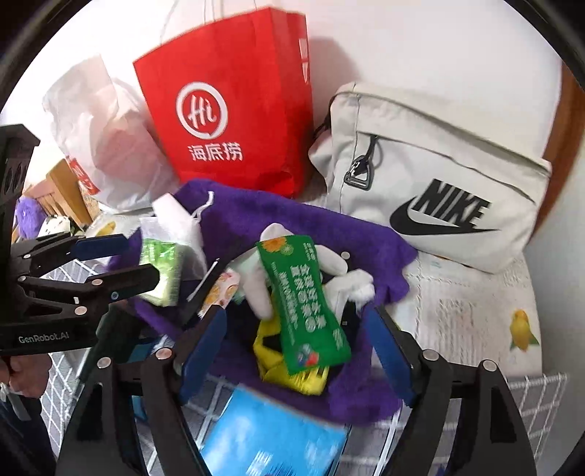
Q: I wonder if the blue packet at pixel 271,439 is further away from the camera than the towel at pixel 256,212.
A. No B. Yes
A: A
Q: Is it the case that the surface at 357,425 is closer to the camera than the surface at 268,131?
A. Yes B. No
A: A
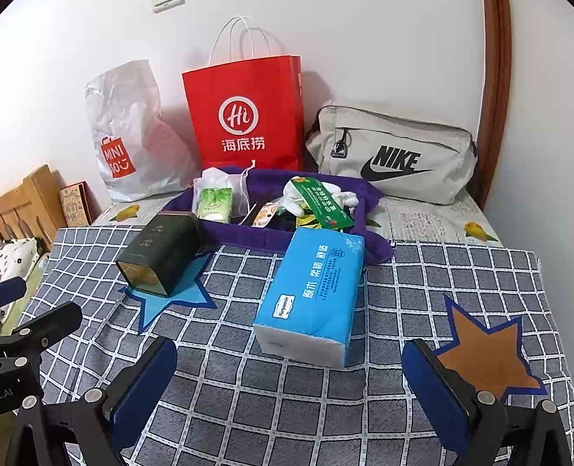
Q: I wonder if the dark green tin at pixel 162,256 is further away from the camera than the orange star at pixel 487,358.
A. No B. Yes
A: B
Q: Is it the case that the purple cloth tray at pixel 267,239 is closer to the camera than the checked cloth at pixel 284,422?
A. Yes B. No
A: B
